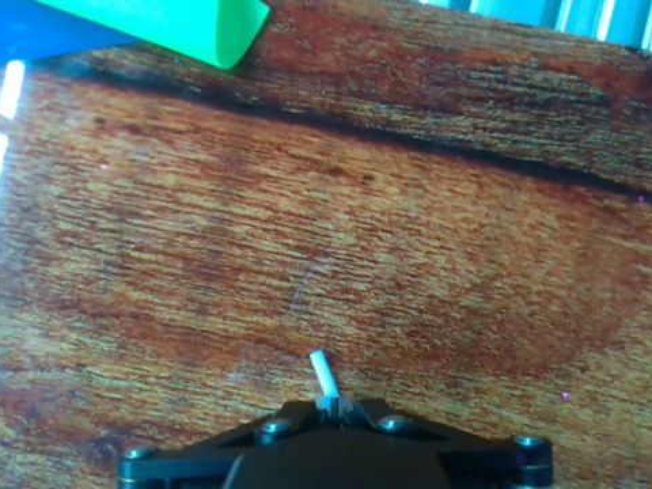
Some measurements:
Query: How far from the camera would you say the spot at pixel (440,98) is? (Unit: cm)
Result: The depth is 26.6 centimetres.
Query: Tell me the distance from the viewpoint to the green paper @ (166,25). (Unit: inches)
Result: About 9.8 inches from the camera.
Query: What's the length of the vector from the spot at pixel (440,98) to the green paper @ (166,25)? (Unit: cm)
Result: Roughly 11.8 centimetres.
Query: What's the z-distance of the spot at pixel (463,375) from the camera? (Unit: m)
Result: 0.268 metres.
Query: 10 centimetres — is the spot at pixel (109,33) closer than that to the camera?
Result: no
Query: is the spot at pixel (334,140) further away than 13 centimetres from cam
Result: yes
